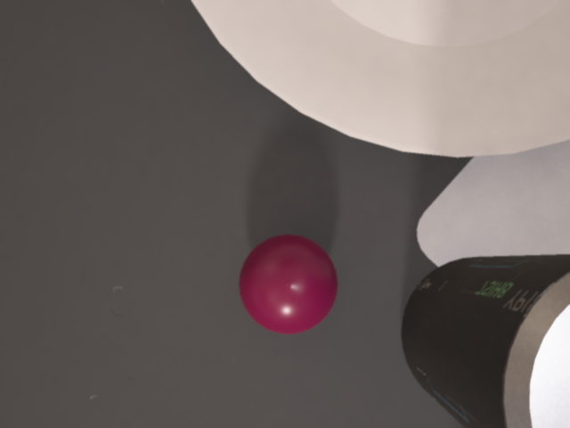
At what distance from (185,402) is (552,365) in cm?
16.4

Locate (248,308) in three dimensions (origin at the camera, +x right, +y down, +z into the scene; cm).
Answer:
(-1.4, 3.6, 21.6)

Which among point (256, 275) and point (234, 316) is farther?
point (234, 316)

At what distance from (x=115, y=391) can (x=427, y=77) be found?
7.58 inches

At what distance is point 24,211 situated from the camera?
248 mm

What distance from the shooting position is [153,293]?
9.63 inches

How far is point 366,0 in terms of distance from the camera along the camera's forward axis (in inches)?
9.89

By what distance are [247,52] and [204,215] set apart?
73 mm

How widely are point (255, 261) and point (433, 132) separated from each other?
90mm

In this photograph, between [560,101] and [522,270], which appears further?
[560,101]

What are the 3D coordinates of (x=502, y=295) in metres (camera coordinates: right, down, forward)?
(0.058, 0.022, 0.147)

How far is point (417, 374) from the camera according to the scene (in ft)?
0.73

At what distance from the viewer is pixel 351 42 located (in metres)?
0.25

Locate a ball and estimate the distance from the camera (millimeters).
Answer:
(288, 283), 205 millimeters

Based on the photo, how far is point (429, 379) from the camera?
0.20 metres

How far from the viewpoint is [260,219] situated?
0.811 feet

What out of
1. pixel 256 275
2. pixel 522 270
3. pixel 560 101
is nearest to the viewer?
pixel 522 270

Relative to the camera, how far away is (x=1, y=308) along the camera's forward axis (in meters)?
0.24
